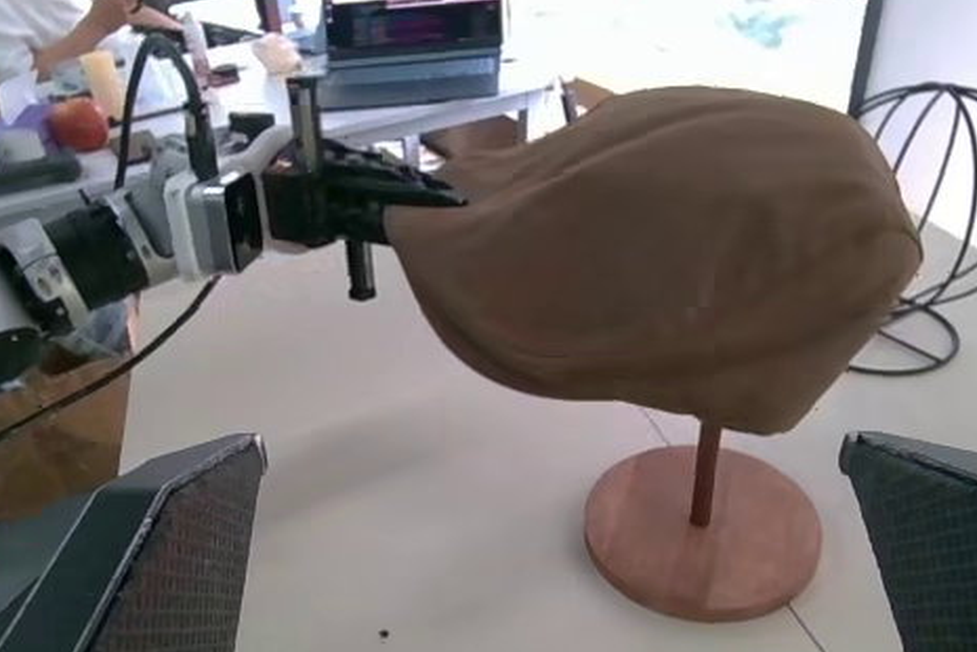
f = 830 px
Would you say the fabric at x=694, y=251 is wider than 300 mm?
no
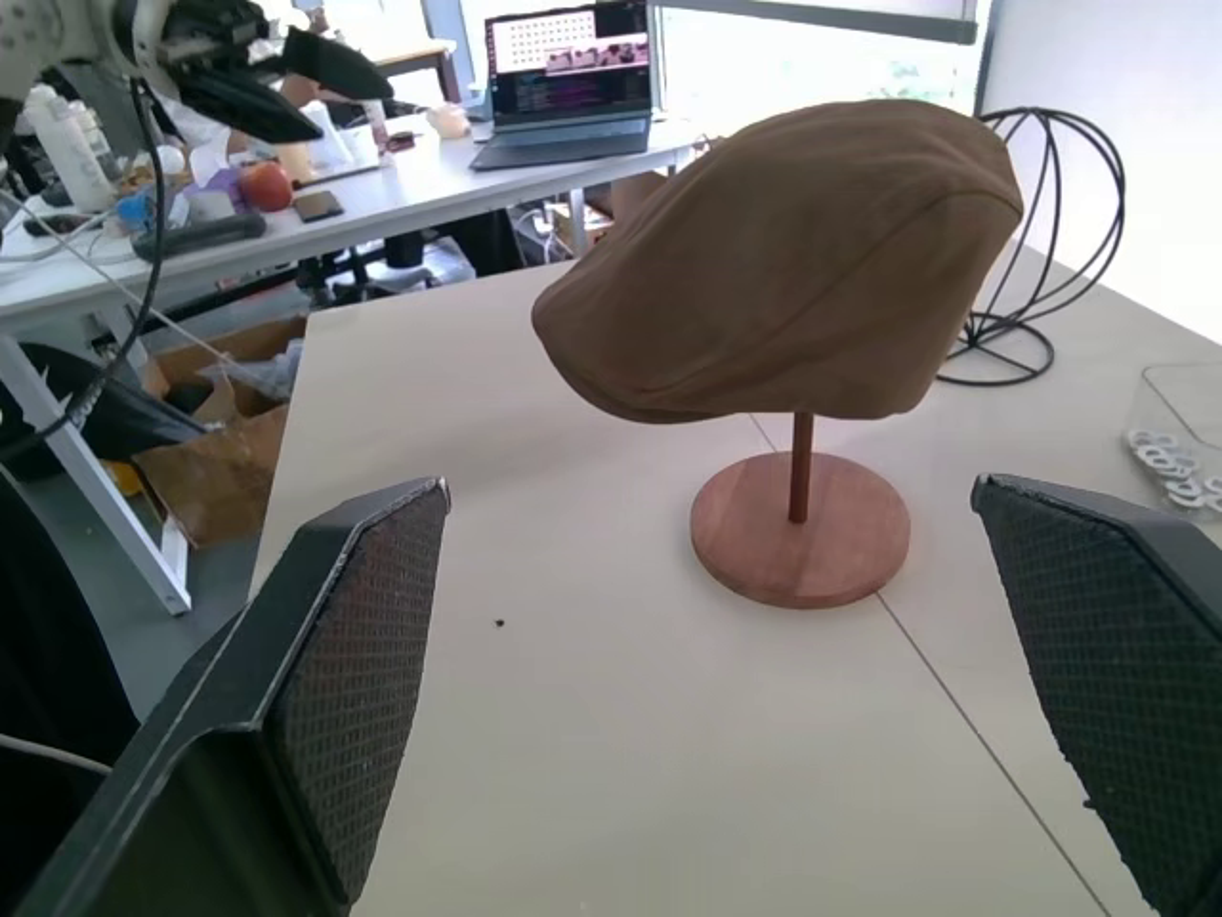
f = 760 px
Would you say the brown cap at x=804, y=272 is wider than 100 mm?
yes
